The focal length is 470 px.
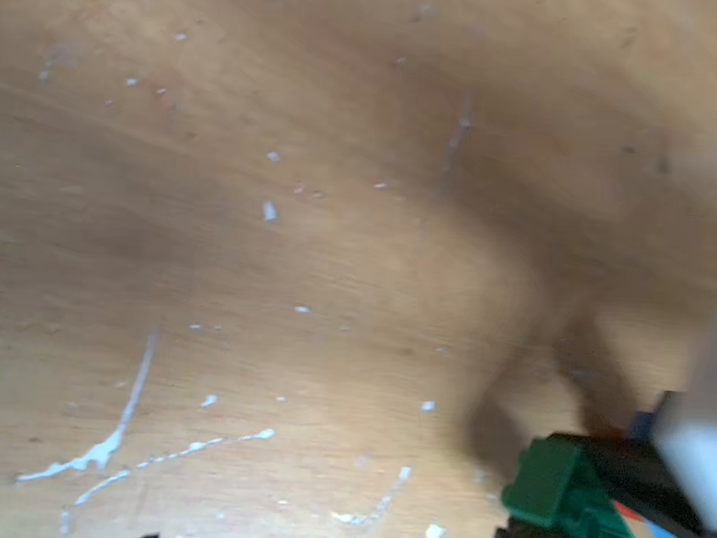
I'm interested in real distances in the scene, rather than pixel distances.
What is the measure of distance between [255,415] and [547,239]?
0.590 ft

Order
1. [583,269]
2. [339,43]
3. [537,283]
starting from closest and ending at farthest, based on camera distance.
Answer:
[339,43] < [537,283] < [583,269]

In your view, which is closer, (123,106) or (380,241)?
(123,106)

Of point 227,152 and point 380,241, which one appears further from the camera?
point 380,241

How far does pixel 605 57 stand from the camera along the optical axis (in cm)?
30.5

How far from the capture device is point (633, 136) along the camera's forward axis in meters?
0.31

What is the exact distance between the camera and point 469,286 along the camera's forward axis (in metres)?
0.23

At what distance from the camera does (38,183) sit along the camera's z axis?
0.14 metres

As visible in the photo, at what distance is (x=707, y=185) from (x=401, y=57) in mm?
261

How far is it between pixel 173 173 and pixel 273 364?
7.7cm

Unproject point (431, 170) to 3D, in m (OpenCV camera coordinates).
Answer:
(0.034, -0.043, 0.229)

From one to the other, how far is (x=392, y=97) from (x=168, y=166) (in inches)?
4.21

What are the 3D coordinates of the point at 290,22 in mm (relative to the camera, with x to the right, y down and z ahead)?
(-29, -95, 197)

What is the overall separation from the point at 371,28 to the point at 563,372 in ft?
0.63

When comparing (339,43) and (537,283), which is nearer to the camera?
(339,43)

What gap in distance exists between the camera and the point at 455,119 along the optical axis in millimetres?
239

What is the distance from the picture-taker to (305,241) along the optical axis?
19.2 cm

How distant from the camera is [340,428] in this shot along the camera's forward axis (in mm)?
193

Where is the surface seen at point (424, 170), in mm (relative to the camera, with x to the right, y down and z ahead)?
(30, -43, 226)

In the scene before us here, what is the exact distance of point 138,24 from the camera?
0.17 m

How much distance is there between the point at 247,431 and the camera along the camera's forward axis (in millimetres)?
173

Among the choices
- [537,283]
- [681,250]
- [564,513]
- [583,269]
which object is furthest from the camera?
[681,250]

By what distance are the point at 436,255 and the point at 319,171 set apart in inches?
2.66
